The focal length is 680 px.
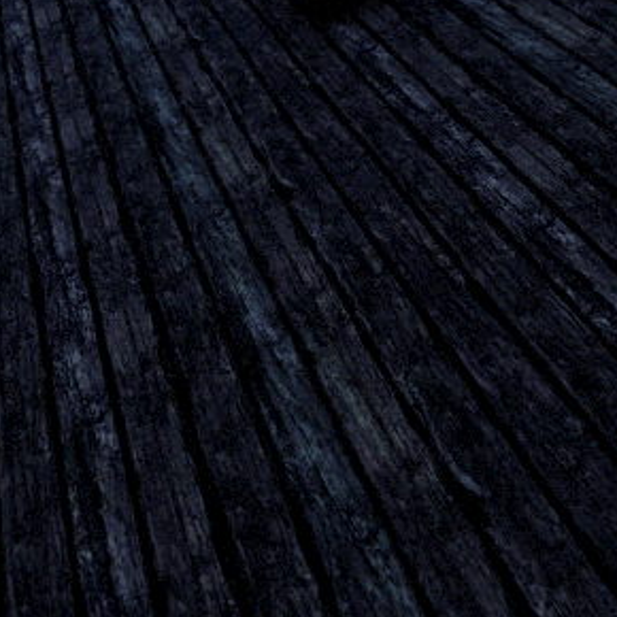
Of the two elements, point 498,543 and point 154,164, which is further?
point 154,164

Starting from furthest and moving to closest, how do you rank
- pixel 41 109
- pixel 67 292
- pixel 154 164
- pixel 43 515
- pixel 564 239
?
pixel 41 109 > pixel 154 164 > pixel 67 292 > pixel 564 239 > pixel 43 515

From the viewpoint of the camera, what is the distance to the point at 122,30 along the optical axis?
5524 mm

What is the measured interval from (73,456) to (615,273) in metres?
2.20

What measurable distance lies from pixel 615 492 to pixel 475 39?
306cm

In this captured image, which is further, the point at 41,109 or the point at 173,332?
the point at 41,109

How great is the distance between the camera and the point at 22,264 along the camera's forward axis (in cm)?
368

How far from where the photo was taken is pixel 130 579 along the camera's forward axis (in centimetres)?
219

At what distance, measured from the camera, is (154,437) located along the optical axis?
2616 millimetres

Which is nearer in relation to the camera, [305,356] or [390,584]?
[390,584]

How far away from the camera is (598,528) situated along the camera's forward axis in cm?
187

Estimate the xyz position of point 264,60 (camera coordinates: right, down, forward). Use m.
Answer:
(-0.23, -1.49, 4.63)

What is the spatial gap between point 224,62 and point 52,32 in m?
1.80

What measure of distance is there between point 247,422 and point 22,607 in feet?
3.14

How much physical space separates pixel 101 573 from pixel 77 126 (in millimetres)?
3134

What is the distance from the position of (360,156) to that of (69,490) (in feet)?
6.94

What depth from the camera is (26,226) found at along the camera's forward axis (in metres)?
3.96

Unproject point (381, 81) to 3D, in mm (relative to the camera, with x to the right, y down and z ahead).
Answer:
(441, -1237, 4092)

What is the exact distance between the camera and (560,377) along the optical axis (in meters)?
2.30

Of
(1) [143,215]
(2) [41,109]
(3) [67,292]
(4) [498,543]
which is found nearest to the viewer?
(4) [498,543]

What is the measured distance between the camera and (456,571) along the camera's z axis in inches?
74.7

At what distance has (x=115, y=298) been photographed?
3288 mm

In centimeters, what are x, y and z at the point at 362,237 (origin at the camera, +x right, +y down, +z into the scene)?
(26, -30, 315)
